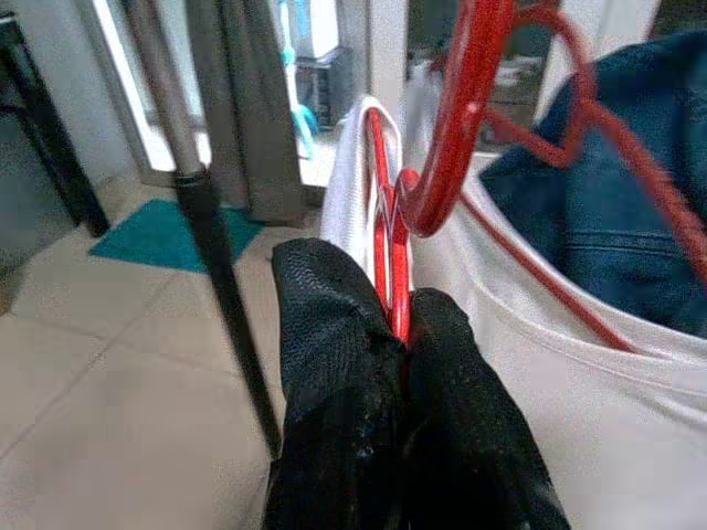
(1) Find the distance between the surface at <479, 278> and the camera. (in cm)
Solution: Estimated at 20.3 cm.
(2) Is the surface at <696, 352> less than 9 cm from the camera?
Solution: no
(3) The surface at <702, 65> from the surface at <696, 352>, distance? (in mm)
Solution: Estimated: 152 mm.
